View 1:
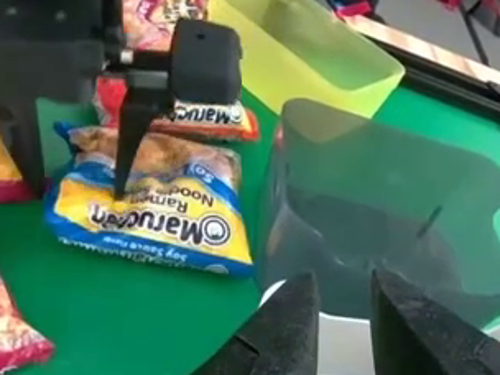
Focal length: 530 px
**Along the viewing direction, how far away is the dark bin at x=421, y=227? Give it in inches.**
18.3 inches

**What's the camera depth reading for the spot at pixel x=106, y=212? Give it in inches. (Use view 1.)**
12.9 inches

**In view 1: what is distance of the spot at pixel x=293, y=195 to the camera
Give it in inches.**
17.5 inches

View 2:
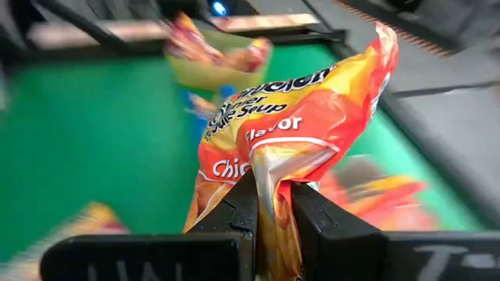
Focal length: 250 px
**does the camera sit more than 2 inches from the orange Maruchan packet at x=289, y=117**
Yes

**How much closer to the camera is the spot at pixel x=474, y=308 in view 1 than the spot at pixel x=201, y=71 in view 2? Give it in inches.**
5.2 inches

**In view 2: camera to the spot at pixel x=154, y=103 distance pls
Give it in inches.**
19.0 inches

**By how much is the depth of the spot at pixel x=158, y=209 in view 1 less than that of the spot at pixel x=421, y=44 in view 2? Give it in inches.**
84.0 inches

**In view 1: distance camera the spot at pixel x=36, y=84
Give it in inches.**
9.8 inches

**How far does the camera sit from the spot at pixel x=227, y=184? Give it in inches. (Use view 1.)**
14.7 inches

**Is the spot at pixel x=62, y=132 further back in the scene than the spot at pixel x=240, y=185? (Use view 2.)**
Yes

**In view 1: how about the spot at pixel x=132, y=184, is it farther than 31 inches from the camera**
No

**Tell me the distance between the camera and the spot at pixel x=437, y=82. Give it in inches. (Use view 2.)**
81.2 inches

